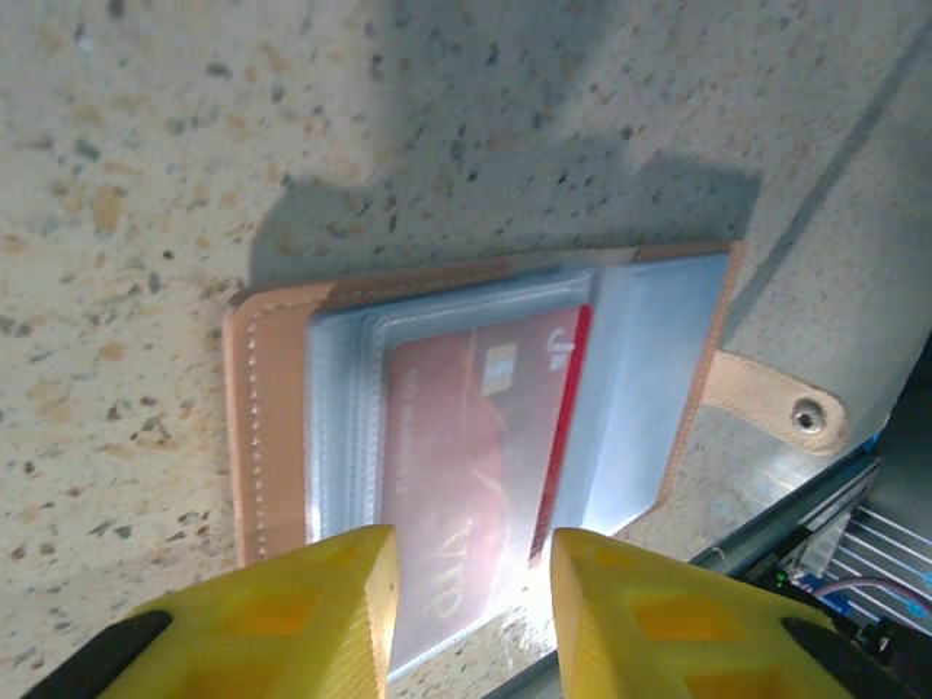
Question: What's the image-vertical offset of the red credit card seen at (474, 393) from the gripper's line in the wrist camera, in cm?
Answer: 1.3 centimetres up

Question: How far does the hand need to go straight ahead to be even with the red credit card seen at (474, 393), in cm?
Answer: 3.0 centimetres

